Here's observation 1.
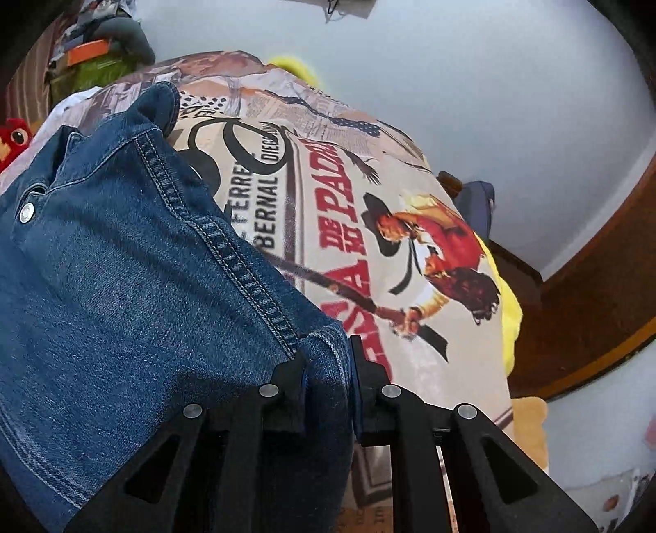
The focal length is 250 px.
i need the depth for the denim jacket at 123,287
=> 7.8 centimetres.
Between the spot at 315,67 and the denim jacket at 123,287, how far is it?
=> 122.9 centimetres.
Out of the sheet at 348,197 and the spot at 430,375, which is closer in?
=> The spot at 430,375.
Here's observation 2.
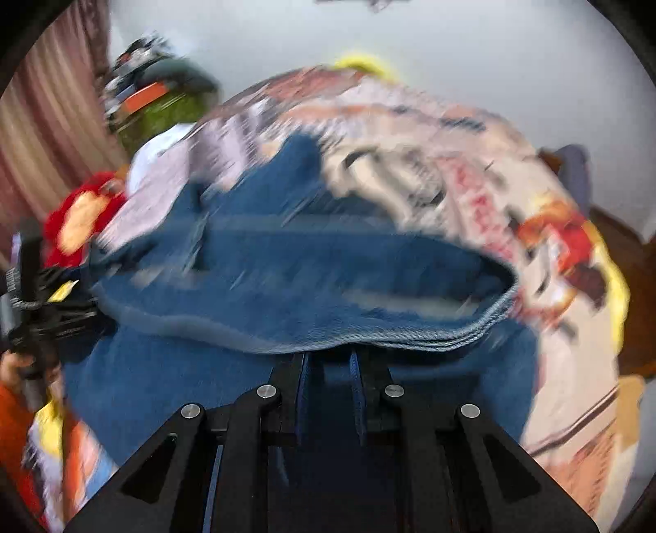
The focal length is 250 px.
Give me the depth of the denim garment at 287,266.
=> 16.3 centimetres.
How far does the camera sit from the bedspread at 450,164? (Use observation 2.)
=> 21.8 centimetres.
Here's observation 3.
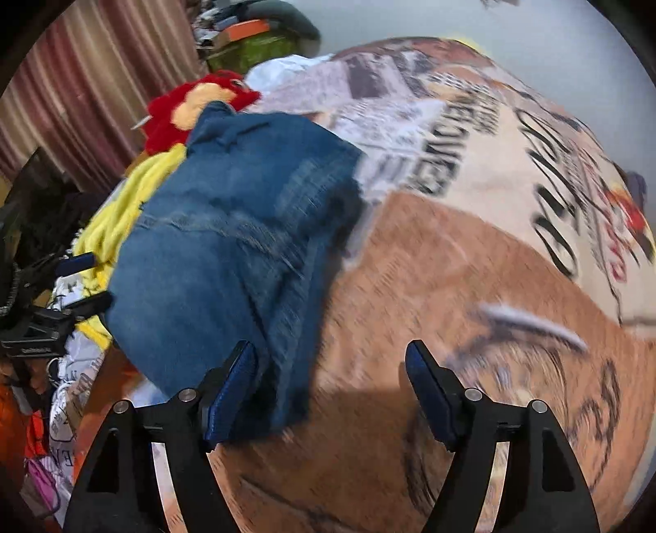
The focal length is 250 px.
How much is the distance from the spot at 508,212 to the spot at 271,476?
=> 26.2 centimetres.
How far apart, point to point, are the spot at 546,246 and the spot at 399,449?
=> 18.8 centimetres.
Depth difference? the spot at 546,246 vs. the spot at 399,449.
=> 3.0 centimetres.
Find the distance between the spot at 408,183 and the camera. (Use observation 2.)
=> 19.0 centimetres.
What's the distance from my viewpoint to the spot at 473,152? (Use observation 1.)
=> 101.6 centimetres.
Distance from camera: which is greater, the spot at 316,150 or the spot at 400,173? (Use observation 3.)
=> The spot at 400,173.
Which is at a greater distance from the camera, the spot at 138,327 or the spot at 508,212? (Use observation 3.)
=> The spot at 508,212.
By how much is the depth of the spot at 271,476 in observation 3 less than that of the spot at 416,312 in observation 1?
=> 4.9 centimetres.
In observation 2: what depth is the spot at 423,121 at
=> 31.9 centimetres.
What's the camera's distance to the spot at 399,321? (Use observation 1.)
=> 15.7 centimetres.
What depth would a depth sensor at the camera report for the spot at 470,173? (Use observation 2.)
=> 21.2 centimetres.
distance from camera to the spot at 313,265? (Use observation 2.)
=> 16.3 centimetres.
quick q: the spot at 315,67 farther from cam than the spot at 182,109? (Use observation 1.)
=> Yes.
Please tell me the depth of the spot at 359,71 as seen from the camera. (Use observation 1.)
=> 84.1 centimetres.
